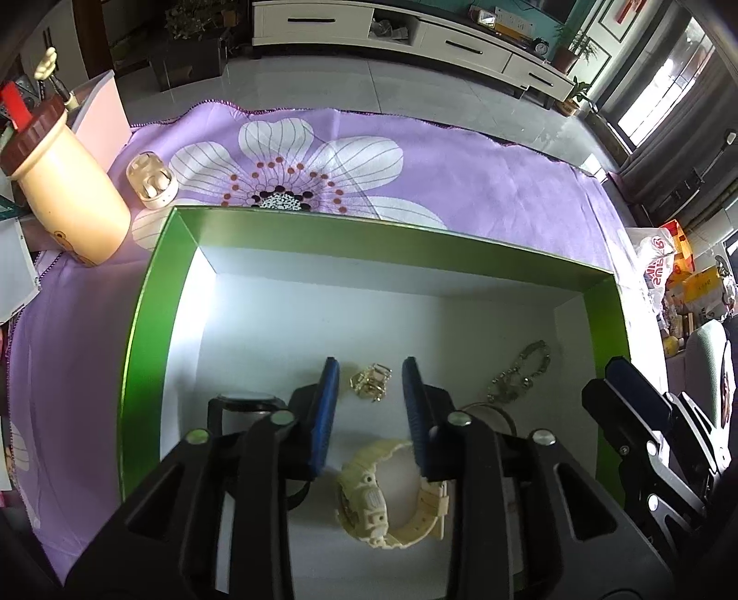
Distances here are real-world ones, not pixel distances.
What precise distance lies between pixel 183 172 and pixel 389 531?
1.050 ft

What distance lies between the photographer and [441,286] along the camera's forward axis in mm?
178

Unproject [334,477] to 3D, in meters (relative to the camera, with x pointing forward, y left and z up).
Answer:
(0.140, 0.020, -0.108)

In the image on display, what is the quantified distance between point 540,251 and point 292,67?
1.53 m

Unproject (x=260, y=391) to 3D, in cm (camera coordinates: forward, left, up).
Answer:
(15.1, 6.4, -5.8)

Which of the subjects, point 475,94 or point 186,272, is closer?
point 186,272

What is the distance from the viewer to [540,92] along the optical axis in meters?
1.38

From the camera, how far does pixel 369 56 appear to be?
116.9 centimetres

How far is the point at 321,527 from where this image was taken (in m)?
0.12

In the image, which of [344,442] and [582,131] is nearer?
[344,442]

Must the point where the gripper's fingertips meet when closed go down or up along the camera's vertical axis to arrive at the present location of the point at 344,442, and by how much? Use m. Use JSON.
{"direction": "down", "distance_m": 0.053}

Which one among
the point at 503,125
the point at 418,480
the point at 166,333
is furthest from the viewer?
the point at 503,125

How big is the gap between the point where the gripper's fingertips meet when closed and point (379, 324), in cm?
5.3

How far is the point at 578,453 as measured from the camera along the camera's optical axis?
14.8 centimetres

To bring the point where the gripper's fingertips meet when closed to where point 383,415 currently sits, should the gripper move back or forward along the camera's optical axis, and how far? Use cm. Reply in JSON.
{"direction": "forward", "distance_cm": 2.9}

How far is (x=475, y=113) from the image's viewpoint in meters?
1.16

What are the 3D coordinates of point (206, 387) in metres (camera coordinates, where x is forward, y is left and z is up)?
(0.145, 0.099, -0.057)

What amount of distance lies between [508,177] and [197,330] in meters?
0.33

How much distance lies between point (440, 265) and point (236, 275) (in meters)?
0.13

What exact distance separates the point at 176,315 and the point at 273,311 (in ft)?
0.21

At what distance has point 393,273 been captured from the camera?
166 millimetres

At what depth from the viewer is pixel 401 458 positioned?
15.0 cm

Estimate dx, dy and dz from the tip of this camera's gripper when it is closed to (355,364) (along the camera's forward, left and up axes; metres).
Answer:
(0.038, 0.008, -0.009)

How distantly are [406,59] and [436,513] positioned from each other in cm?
180.5

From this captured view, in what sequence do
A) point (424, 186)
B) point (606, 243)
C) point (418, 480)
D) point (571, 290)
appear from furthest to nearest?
1. point (606, 243)
2. point (424, 186)
3. point (571, 290)
4. point (418, 480)

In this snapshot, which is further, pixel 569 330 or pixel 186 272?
pixel 569 330

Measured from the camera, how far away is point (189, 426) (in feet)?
0.43
